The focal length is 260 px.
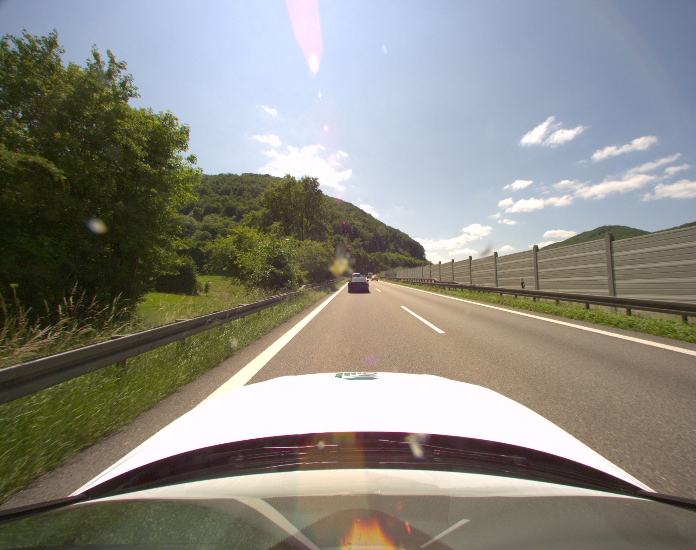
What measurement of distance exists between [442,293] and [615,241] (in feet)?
38.7

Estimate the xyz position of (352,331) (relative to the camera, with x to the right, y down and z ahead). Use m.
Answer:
(-0.01, 1.54, 7.00)

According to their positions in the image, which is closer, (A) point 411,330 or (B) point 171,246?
(A) point 411,330

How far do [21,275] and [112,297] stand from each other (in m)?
4.65

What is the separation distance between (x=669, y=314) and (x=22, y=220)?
60.3 feet

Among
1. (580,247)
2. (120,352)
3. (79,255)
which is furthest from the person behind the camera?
(580,247)

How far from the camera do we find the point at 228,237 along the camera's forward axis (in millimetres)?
20188

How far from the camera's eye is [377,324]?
7954 mm

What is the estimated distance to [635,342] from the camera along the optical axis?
554 centimetres

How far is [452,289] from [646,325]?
15092 millimetres

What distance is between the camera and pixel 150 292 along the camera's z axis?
13395 mm

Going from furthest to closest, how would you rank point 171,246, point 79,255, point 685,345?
point 171,246, point 79,255, point 685,345

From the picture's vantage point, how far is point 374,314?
10.0 meters

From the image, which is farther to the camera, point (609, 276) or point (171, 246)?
point (171, 246)

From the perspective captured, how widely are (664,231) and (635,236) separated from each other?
822 millimetres

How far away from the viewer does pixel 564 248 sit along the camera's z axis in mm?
11942

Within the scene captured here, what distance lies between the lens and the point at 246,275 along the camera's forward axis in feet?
60.3

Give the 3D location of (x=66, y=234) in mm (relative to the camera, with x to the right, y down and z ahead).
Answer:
(-8719, -1156, 7924)

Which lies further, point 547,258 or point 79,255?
point 547,258

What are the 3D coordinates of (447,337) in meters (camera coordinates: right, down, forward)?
(2.25, 1.50, 6.22)

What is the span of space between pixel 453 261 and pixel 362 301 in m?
14.5

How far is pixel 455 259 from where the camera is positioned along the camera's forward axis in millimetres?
25052

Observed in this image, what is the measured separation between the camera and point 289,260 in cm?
1543
